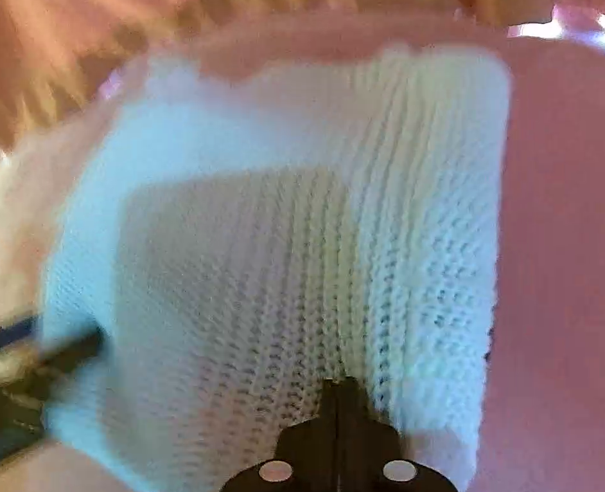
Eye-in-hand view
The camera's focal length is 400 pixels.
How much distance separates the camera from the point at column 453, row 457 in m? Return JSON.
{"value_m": 0.092}

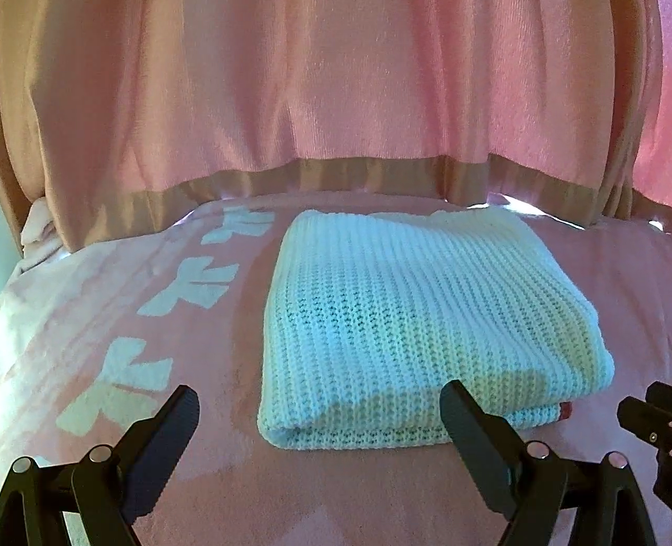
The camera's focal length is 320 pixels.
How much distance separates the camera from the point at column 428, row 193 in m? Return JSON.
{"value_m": 0.504}

